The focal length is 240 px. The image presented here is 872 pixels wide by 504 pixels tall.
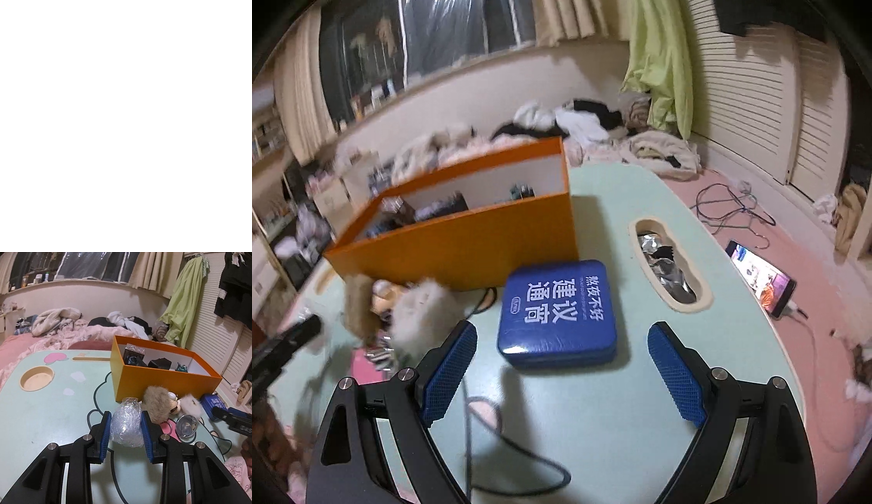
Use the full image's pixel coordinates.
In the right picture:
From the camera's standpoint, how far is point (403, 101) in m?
0.979

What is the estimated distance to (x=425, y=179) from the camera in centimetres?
23.1

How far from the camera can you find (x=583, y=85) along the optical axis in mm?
1060

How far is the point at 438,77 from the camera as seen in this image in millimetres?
936

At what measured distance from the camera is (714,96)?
58.4cm

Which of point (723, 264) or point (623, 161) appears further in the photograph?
point (623, 161)

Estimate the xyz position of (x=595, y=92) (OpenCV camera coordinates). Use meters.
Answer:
(0.195, -0.945, 1.091)

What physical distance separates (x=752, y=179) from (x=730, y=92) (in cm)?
31.5

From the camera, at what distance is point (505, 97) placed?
1.075 meters

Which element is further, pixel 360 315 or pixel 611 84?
pixel 611 84

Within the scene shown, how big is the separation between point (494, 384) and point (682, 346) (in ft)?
0.331

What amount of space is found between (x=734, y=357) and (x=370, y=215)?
366 millimetres

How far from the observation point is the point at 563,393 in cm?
11.1

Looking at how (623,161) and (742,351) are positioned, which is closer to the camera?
(742,351)

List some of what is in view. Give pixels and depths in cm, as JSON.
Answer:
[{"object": "blue tin", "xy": [558, 314], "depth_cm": 12.2}]

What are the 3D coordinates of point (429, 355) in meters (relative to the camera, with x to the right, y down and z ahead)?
(-0.051, 0.037, 0.077)

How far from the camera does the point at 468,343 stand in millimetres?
99

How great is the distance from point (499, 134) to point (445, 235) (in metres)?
1.072
